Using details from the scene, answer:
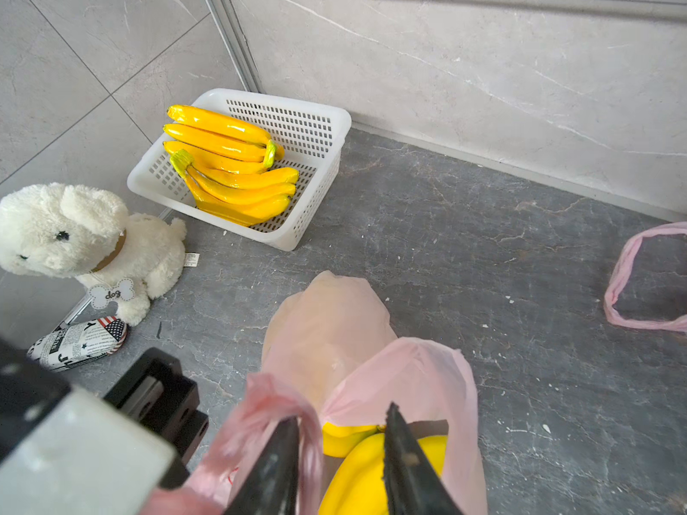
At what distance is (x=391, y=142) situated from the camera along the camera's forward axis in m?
0.580

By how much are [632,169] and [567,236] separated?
0.129 meters

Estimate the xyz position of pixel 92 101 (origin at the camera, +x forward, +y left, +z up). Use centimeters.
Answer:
(49.5, 42.8, 24.9)

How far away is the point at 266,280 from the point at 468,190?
37.4 centimetres

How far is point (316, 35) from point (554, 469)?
71.2 cm

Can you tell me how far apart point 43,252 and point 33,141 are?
228 mm

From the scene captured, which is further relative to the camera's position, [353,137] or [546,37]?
[353,137]

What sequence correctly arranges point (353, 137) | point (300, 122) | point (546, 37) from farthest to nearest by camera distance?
point (353, 137), point (300, 122), point (546, 37)

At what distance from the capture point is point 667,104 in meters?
0.352

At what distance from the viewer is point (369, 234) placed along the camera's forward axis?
0.492 metres

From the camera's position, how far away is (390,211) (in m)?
0.506

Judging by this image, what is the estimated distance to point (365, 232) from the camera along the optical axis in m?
0.496

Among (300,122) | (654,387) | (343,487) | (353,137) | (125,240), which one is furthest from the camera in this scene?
(353,137)

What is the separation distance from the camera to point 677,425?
1.029ft

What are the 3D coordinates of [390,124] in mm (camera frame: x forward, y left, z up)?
(599, -97, 258)

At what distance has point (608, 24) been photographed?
12.97 inches

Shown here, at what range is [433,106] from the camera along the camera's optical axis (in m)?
0.524

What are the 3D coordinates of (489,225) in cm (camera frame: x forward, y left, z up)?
(46.0, -23.5, 4.9)

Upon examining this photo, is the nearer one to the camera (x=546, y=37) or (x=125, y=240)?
(x=546, y=37)

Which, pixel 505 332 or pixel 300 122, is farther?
pixel 300 122

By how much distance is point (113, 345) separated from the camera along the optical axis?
1.508 ft

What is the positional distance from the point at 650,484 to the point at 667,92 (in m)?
0.413

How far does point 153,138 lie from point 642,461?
879mm
